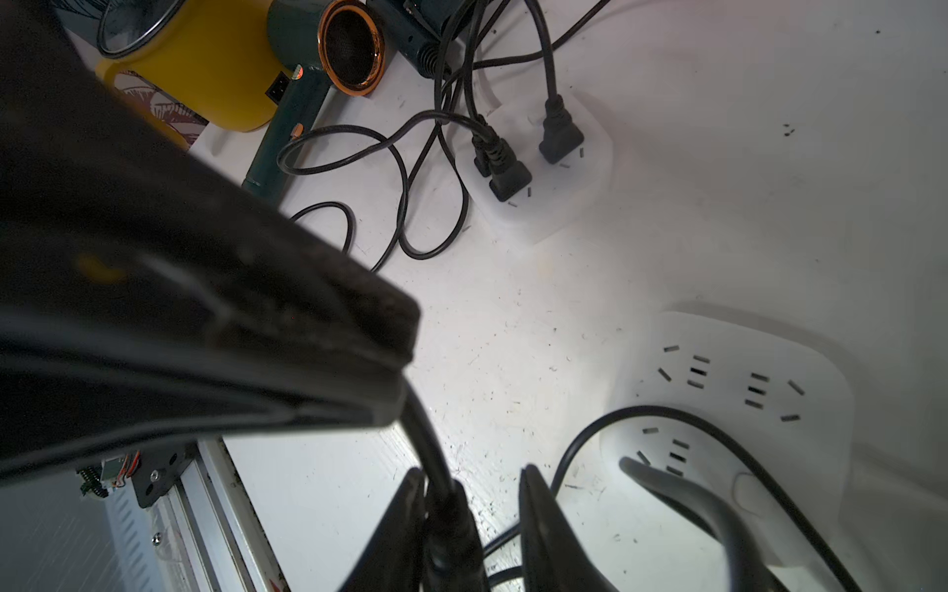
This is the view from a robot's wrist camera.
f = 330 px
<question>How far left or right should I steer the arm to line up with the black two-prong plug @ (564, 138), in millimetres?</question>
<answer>58 mm to the right</answer>
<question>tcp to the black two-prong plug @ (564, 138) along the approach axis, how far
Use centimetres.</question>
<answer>17.1 cm</answer>
